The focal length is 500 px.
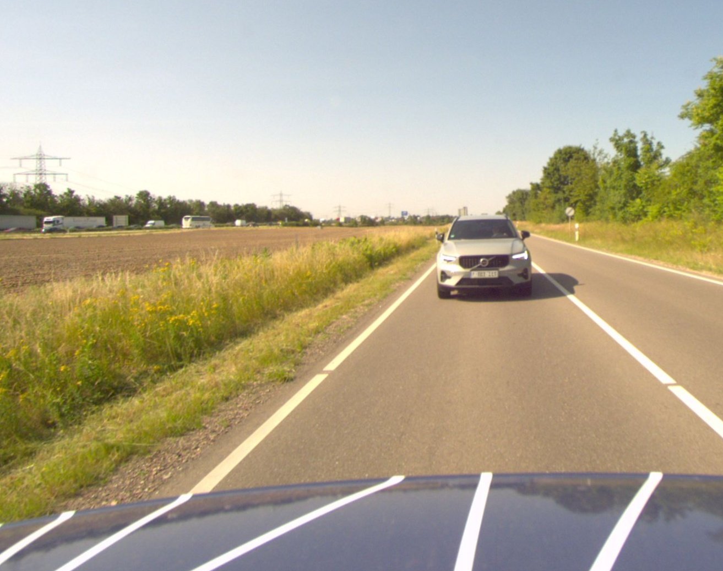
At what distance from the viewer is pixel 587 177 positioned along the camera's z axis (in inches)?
1677

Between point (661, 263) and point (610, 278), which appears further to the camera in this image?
point (661, 263)

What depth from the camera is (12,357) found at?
22.5 feet

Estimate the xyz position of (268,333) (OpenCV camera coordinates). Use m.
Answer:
(-1.37, 0.74, 8.98)

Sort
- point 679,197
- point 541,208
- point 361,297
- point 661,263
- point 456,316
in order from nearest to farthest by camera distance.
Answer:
point 456,316 → point 361,297 → point 661,263 → point 679,197 → point 541,208

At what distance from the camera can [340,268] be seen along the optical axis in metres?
15.2

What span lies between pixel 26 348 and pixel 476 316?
19.1ft

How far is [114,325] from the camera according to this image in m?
7.39

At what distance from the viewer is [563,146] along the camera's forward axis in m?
48.6

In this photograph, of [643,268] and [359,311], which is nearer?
[359,311]

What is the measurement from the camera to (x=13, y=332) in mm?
7866

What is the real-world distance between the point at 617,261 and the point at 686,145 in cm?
978

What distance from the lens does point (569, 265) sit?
1542 cm

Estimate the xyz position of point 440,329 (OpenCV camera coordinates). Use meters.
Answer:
(1.28, 0.68, 7.80)

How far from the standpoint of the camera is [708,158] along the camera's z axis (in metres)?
18.4

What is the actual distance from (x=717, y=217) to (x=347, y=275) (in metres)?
15.0

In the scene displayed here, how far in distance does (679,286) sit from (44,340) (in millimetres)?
10838

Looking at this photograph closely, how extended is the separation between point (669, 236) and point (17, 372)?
65.9 ft

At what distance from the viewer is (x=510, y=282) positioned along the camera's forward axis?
9322 millimetres

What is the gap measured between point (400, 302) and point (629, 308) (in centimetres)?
457

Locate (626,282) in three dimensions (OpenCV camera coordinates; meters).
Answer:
(6.31, 0.02, 10.92)

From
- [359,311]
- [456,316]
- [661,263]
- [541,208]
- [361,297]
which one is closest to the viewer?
[456,316]
